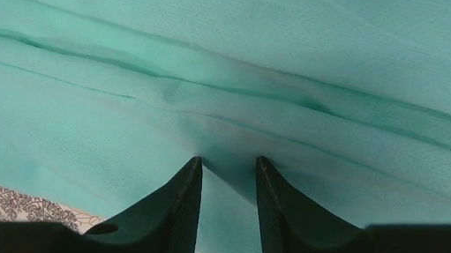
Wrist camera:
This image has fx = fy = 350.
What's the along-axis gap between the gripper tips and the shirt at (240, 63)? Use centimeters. 2.0 cm.
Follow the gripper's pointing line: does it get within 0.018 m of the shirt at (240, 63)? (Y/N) N.
